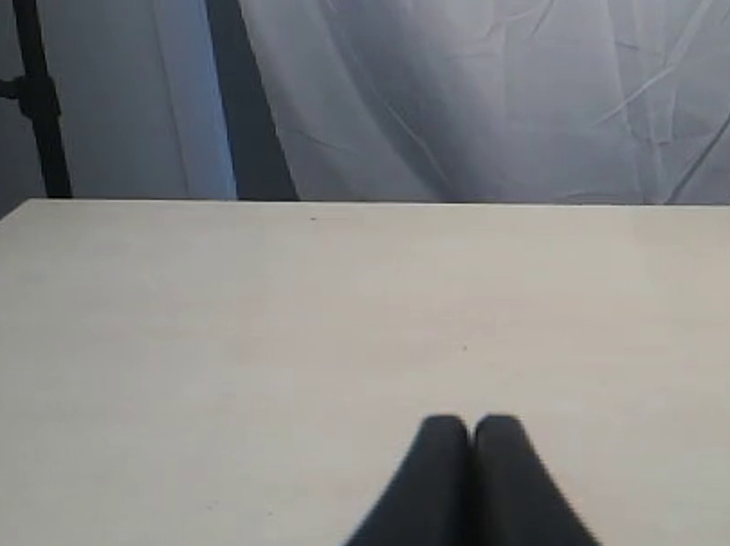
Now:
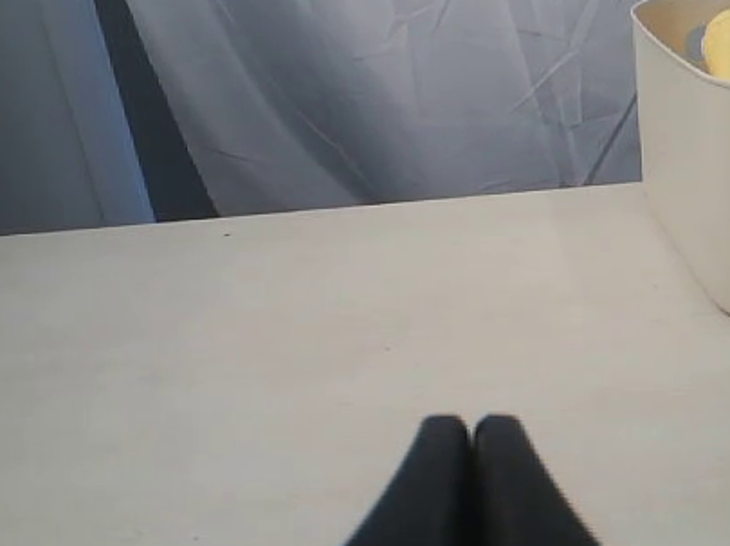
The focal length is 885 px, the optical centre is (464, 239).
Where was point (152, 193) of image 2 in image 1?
[237, 171]
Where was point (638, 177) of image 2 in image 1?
[729, 201]
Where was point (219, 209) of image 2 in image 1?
[300, 193]
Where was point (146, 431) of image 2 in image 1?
[226, 403]
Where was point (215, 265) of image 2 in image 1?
[299, 248]
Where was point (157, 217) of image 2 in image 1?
[240, 194]
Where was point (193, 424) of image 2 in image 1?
[271, 401]
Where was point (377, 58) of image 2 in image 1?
[472, 59]
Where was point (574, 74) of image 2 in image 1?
[668, 92]
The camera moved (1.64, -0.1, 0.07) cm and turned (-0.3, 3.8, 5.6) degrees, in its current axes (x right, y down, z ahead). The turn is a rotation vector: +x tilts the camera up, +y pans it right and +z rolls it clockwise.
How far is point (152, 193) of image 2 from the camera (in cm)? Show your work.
Same point in image 1: (237, 171)
Lens distortion: small
Corrected for the turn = (237, 171) rotated by (0.3, -3.8, -5.6) degrees = (167, 191)
Shift in x = 167 - 152 = 15 px
Pixels from centre = 167 - 464 = -297 px
Depth = (focal length * move right - pixels from centre * move ahead) / shift = (885 * 1.64 - (-297) * 0.07) / 15 = (1451.4 - (-20.79)) / 15 = 1472.19 / 15 = 98.1 cm
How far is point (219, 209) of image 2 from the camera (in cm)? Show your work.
Same point in image 1: (300, 193)
Lens distortion: small
Corrected for the turn = (300, 193) rotated by (0.3, -3.8, -5.6) degrees = (234, 207)
Shift in x = 234 - 219 = 15 px
Pixels from centre = 234 - 464 = -230 px
Depth = (focal length * move right - pixels from centre * move ahead) / shift = (885 * 1.64 - (-230) * 0.07) / 15 = (1451.4 - (-16.1)) / 15 = 1467.5 / 15 = 97.8 cm
